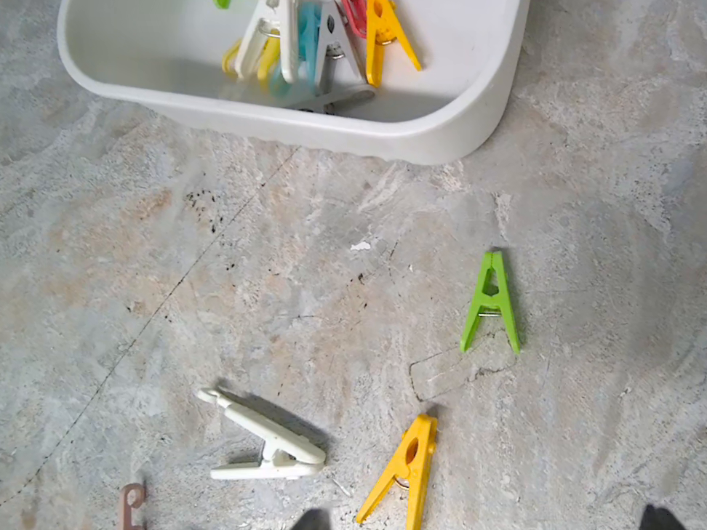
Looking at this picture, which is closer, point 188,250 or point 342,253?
point 342,253

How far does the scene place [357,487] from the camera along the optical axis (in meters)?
0.254

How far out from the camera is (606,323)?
0.711ft

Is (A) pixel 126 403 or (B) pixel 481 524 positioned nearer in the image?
(B) pixel 481 524

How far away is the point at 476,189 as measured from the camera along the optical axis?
0.840ft

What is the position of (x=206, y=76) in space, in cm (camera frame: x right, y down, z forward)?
(-8.6, -11.1, 33.9)

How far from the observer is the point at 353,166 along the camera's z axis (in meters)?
0.289

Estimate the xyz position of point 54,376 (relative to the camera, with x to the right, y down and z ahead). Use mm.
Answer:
(-167, 60, 342)

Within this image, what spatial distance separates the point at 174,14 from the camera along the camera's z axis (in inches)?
14.08

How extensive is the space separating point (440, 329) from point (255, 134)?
5.72 inches

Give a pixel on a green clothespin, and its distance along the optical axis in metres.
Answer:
[494, 303], 0.232 metres

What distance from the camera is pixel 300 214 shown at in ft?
0.974

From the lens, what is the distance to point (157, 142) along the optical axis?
34.7cm

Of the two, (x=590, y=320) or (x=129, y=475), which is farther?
(x=129, y=475)

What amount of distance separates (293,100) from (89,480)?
23.0 cm

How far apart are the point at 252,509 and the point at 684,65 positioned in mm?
310

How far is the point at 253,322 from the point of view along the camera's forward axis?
0.295 meters

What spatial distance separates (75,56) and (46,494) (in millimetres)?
223
